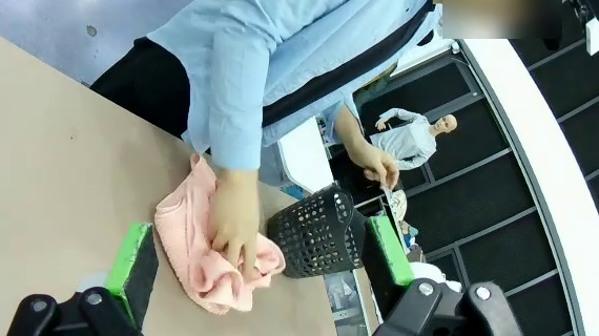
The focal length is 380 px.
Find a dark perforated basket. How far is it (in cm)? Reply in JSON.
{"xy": [319, 232], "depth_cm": 87.4}
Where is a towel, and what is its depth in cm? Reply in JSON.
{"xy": [214, 285], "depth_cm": 61.7}
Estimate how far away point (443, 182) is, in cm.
462.3
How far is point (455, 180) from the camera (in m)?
4.545
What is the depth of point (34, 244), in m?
0.399
